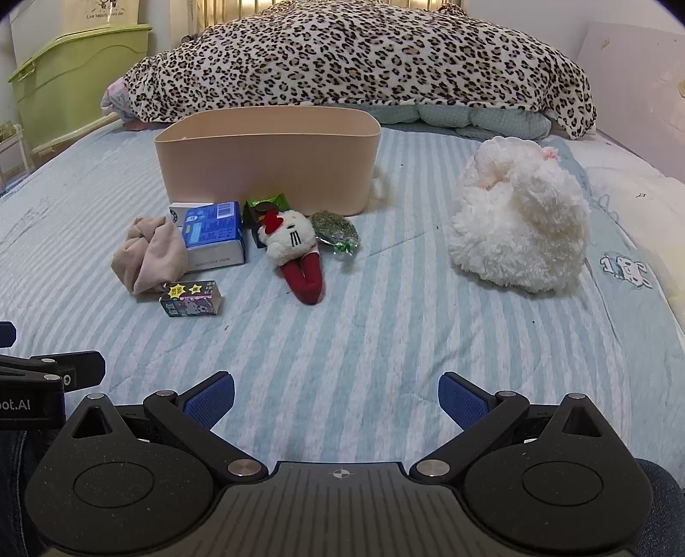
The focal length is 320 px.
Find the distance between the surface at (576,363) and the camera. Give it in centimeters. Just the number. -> 24.7
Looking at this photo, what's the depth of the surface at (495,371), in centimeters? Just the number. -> 24.6
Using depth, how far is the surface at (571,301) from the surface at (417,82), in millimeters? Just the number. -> 661
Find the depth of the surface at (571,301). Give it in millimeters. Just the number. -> 305
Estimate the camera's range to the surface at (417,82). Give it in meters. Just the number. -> 0.656
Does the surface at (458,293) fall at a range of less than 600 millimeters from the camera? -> Yes
